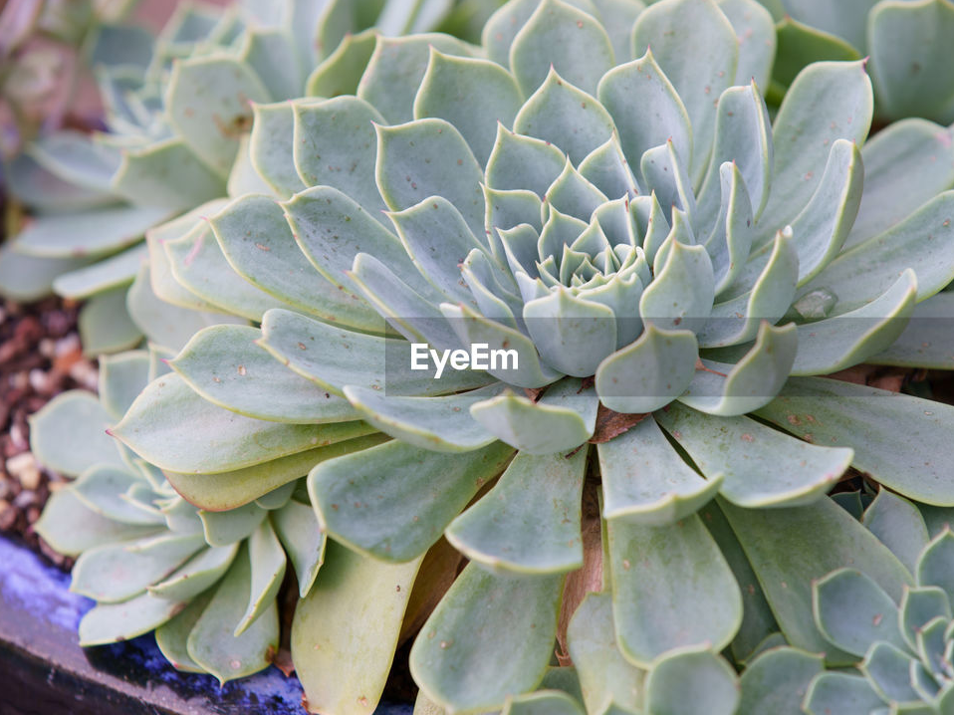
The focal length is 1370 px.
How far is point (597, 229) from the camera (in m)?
0.22
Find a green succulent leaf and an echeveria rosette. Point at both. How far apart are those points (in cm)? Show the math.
Green succulent leaf: pixel (213, 430), depth ≈ 21.9 cm
Echeveria rosette: pixel (166, 541), depth ≈ 23.1 cm
Offset in the image plane ≈ 2.2 cm
Depth offset = 23.1 - 21.9 = 1.2 cm
Straight-line distance = √(offset in the image plane² + depth offset²) = √(2.2² + 1.2²) = 2.5 cm
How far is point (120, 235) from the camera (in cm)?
29.6
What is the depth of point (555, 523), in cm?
20.1
